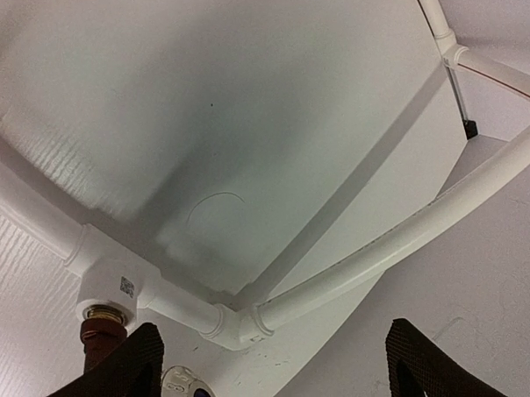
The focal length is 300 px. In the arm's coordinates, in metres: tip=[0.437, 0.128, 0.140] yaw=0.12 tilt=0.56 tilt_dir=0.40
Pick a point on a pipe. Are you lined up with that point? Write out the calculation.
Pipe: at (24, 206)
Going straight down, the gripper lands at: (175, 207)
Offset right in the picture ≈ -0.099 m
Offset up in the picture ≈ 0.027 m
Picture right, in the arm's axes = (cos(yaw), sin(yaw)) = (cos(0.12), sin(0.12)) = (0.993, 0.120)
Picture up, in the arm's axes = (-sin(yaw), cos(yaw)) = (-0.120, 0.993)
Move = offset right × picture right + offset up × picture up = -0.099 × (0.993, 0.120) + 0.027 × (-0.120, 0.993) = (-0.102, 0.015) m
Target = tip + move = (0.437, 0.128) + (-0.102, 0.015) = (0.335, 0.143) m
Distance to move = √((-0.102)² + 0.015²) = 0.103 m
Lined up (within 0.02 m)? 0.103 ≥ 0.02, so no
